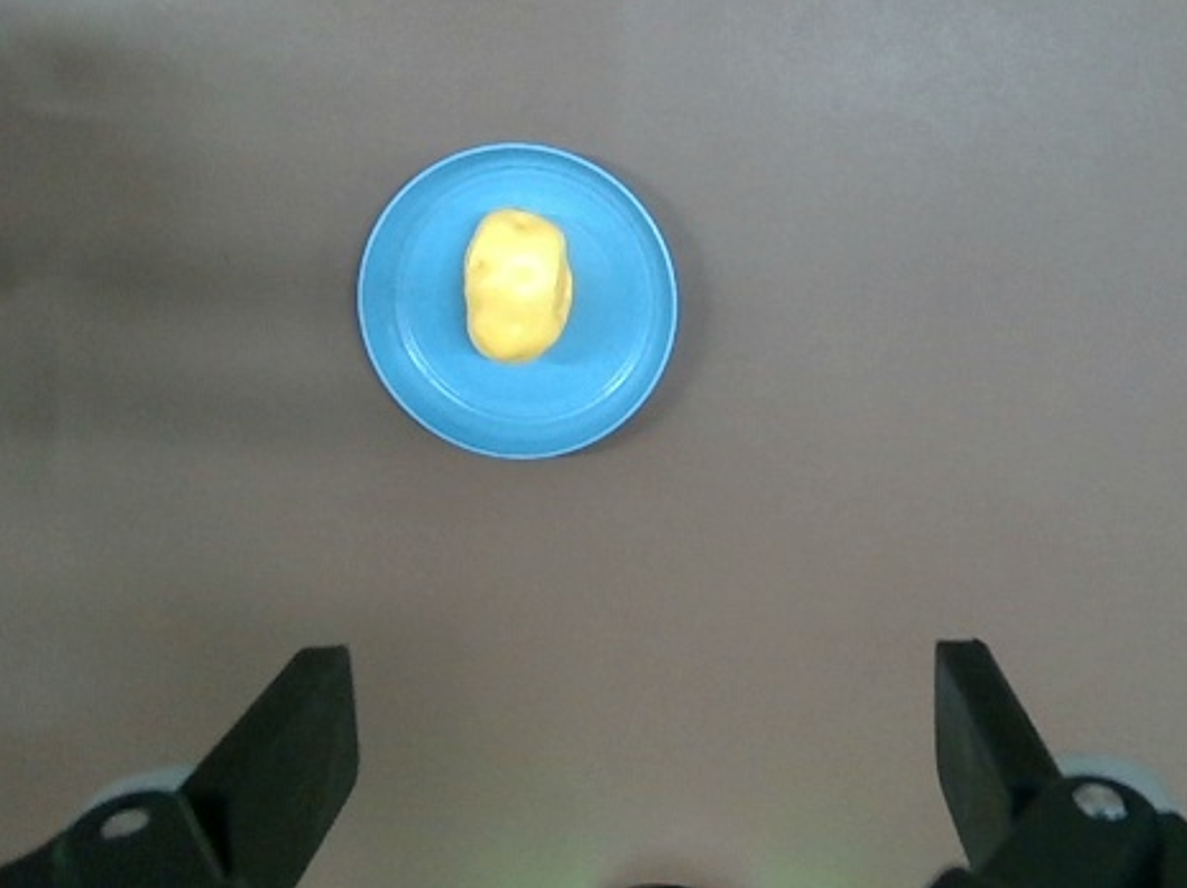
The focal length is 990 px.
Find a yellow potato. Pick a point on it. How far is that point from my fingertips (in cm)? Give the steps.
Where the fingertips would meet: pixel (645, 659), depth ≈ 16.4 cm
Yellow potato: pixel (519, 281), depth ≈ 57.9 cm
Ahead = object depth - fingertip depth = 57.9 - 16.4 = 41.5 cm
Right of the fingertips ≈ -10.1 cm
Down from the fingertips ≈ -7.0 cm
Distance = √(ahead² + right² + down²) = √(41.5² + (-10.1)² + (-7.0)²) = 43.3 cm
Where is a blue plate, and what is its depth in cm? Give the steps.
Location: (555, 404)
Edges: (358, 301), (677, 301)
Apparent size = 677 - 358 = 319 px
True size ≈ 19.8 cm
Depth = focal length × true size / apparent size = 990 × 19.8 / 319 = 61.4 cm
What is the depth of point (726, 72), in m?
0.613
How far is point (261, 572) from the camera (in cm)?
66.5
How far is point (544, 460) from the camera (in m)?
0.652
